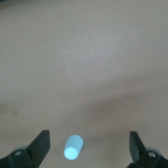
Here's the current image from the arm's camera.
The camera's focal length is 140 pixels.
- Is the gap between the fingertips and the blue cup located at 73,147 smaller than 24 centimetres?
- No
